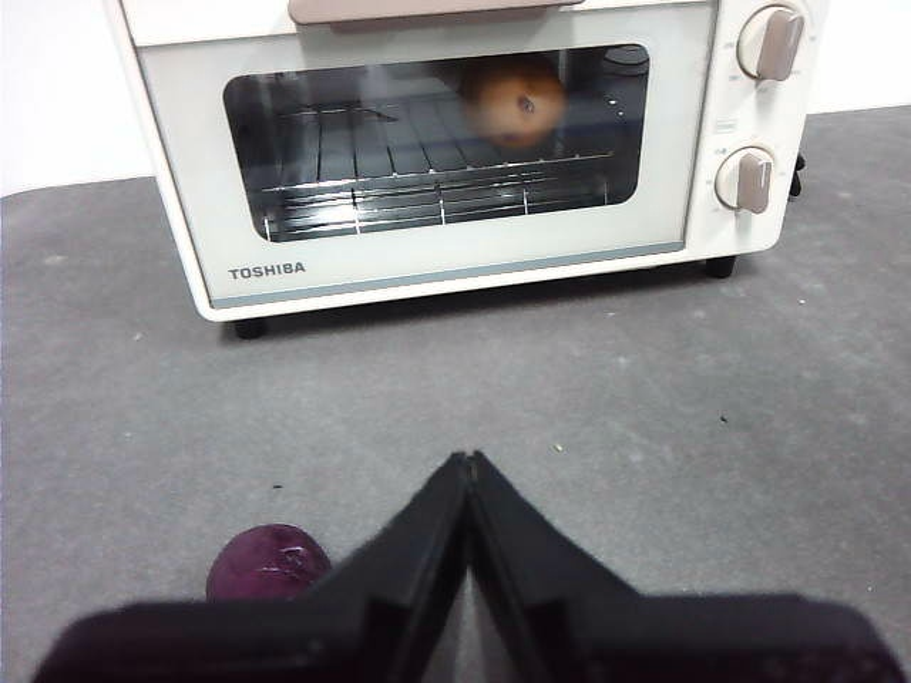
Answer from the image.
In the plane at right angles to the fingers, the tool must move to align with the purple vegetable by three inches left and three inches down.
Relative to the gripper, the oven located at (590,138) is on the right.
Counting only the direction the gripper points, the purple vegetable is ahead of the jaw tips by three inches.
